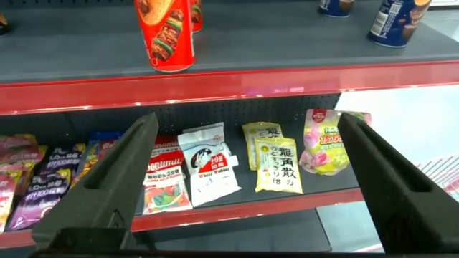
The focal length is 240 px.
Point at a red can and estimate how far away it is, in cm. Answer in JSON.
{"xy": [165, 18], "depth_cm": 27.5}
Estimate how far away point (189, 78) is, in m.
0.330
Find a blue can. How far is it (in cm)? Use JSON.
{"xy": [400, 13], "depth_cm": 37.7}
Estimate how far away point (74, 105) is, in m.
0.326
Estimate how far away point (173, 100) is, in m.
0.340
